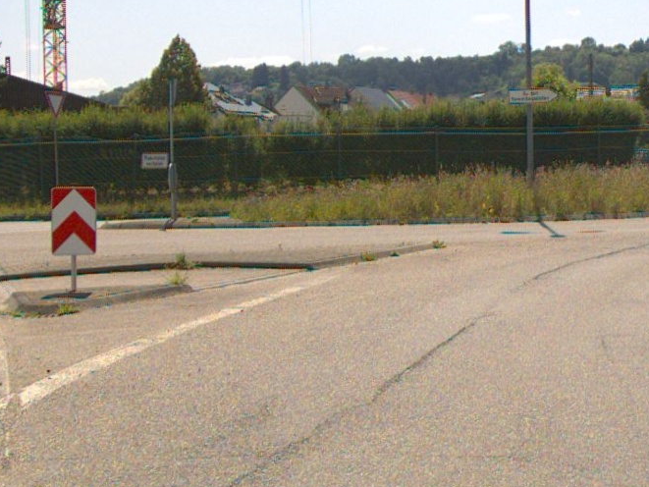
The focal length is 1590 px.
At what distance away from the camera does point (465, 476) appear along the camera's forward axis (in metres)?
7.87

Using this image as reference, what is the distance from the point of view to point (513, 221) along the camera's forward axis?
34.0 meters

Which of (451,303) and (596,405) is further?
(451,303)

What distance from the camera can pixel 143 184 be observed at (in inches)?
1807

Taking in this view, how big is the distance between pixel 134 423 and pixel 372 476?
226cm

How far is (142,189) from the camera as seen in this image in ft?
151

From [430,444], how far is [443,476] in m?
0.86

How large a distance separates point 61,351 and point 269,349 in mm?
1775

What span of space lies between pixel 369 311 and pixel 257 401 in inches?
263

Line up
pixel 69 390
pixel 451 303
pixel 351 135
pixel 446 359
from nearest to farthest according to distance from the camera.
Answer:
pixel 69 390 → pixel 446 359 → pixel 451 303 → pixel 351 135

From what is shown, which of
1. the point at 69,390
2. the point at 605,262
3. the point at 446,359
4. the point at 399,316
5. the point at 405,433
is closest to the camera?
the point at 405,433

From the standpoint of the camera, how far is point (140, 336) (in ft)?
49.9

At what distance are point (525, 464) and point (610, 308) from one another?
9262 mm

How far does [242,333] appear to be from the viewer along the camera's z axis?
1527cm

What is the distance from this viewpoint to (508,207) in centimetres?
3483

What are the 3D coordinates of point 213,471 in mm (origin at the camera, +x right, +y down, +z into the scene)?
(-561, 1115, 8316)

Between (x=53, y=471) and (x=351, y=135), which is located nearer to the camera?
(x=53, y=471)

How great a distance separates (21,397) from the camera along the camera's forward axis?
10.9 metres

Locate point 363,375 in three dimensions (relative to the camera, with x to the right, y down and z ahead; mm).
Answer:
(301, 948, 12052)

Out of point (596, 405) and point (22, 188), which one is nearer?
point (596, 405)

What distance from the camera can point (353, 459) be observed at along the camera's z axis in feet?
28.0

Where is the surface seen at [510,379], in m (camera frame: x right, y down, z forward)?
(1.36, 0.95, 11.58)

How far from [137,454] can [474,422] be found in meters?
2.16
